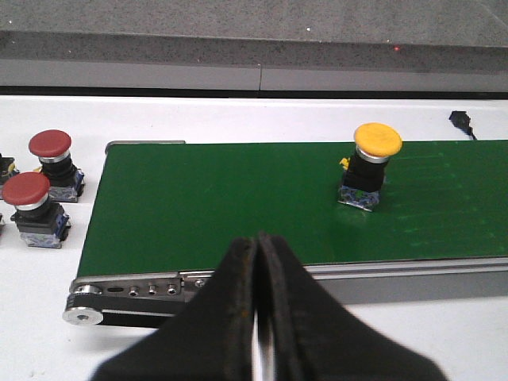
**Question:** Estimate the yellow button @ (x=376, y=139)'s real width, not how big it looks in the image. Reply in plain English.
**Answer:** The yellow button @ (x=376, y=139): about 3.7 cm.

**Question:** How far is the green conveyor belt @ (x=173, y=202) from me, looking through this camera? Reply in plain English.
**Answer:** Estimated at 34.9 cm.

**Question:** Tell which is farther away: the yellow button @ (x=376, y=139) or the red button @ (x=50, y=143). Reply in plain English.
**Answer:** The red button, it's more distant.

